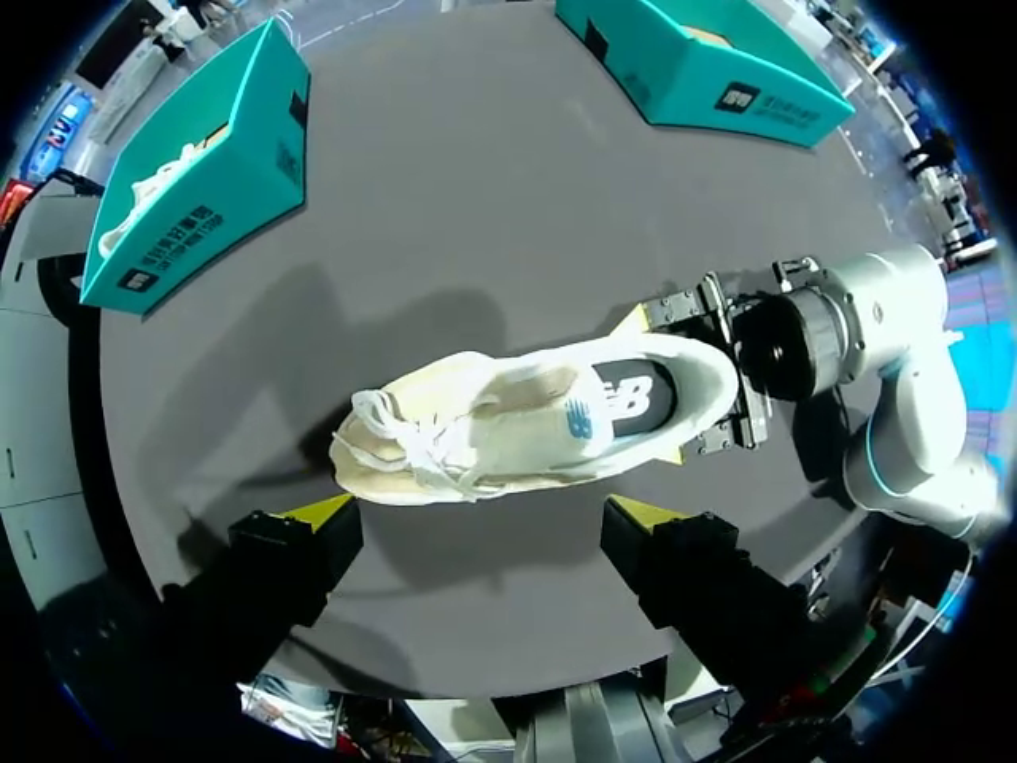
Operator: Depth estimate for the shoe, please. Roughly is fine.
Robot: 18 cm from the camera.
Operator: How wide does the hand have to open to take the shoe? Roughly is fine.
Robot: Around 8 cm across.
